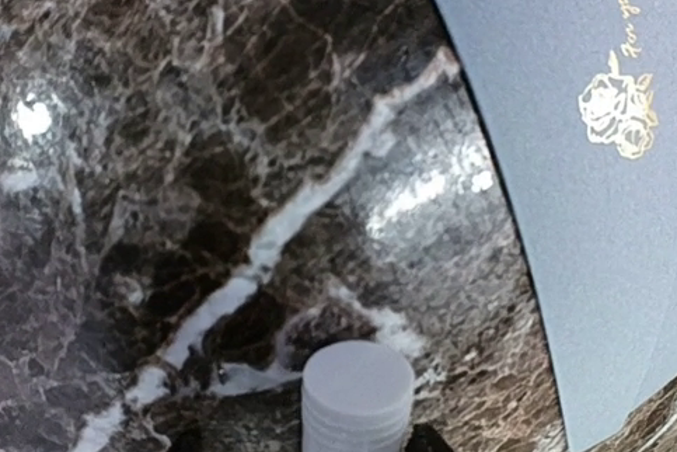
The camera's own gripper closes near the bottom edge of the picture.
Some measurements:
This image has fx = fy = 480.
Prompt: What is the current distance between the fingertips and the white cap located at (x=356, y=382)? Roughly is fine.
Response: 1 in.

